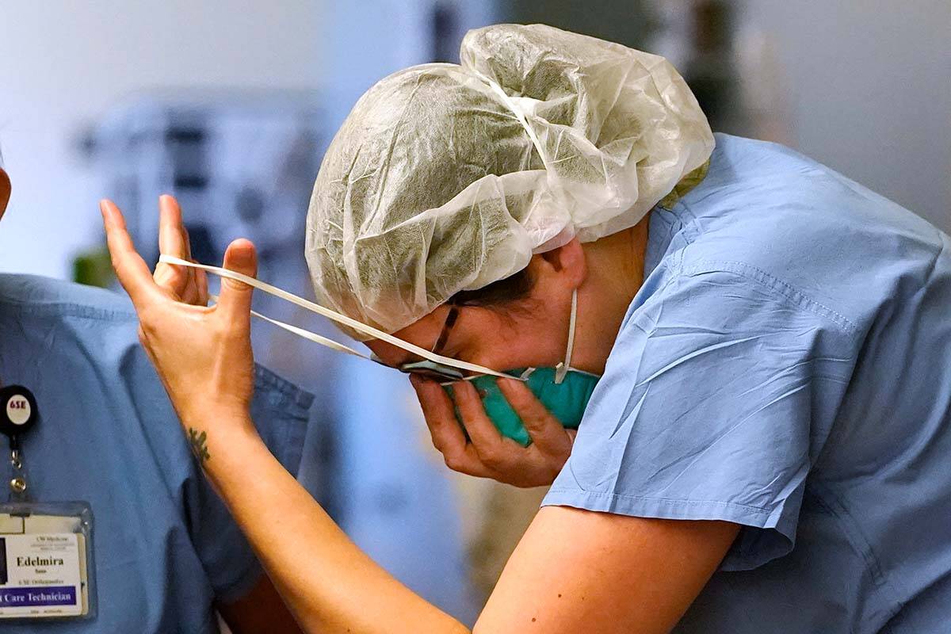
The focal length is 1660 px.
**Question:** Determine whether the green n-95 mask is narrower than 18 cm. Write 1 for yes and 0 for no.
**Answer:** 1

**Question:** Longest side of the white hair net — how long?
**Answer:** 27.3 cm

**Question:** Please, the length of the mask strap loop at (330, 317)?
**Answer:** 25.3 cm

